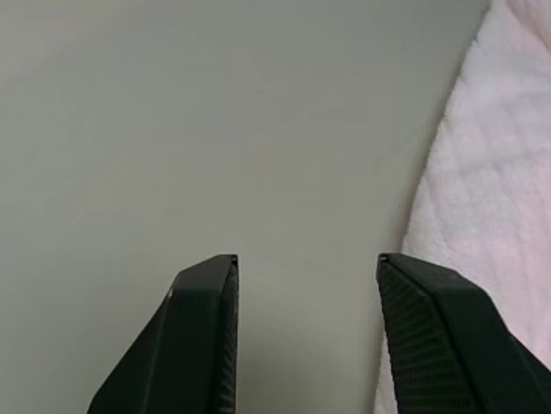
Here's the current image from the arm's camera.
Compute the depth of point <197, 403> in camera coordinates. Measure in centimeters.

6.3 cm.

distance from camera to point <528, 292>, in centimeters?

19.3 cm.

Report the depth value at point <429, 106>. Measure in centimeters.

29.6 cm.

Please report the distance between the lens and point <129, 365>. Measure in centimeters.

7.1 cm.

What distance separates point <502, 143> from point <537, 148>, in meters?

0.013 m.

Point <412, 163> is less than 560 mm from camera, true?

Yep.

